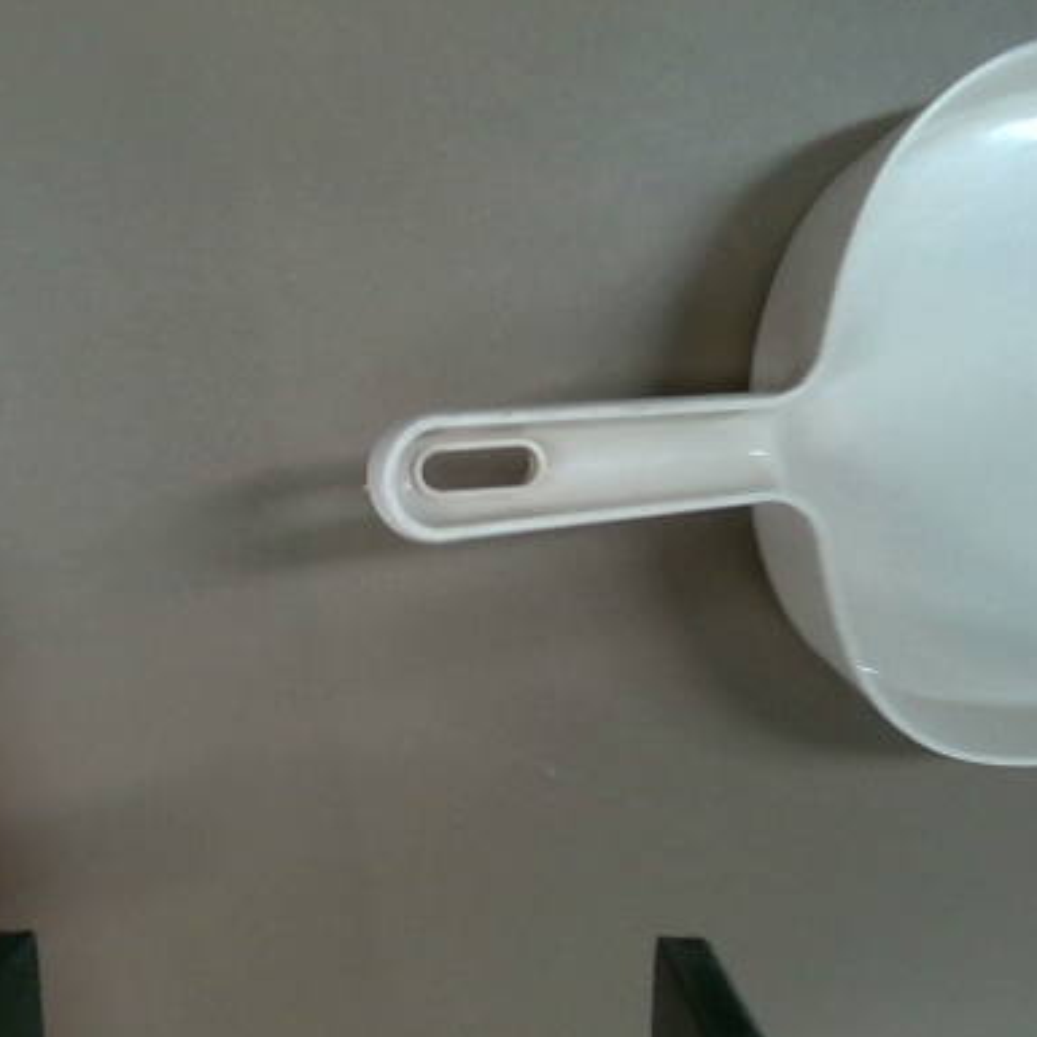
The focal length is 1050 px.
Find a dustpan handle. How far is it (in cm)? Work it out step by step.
Pixel: (575, 464)
Opposite edges: (573, 404), (582, 523)
Apparent size = √((582 - 573)² + (523 - 404)²) = 119 px
Physical size ≈ 3.1 cm
Distance = focal length · physical size / apparent size = 1050 · 3.1 / 119 = 27.4 cm
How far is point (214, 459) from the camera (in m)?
0.333
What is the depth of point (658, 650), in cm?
36.2
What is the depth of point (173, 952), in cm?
36.3
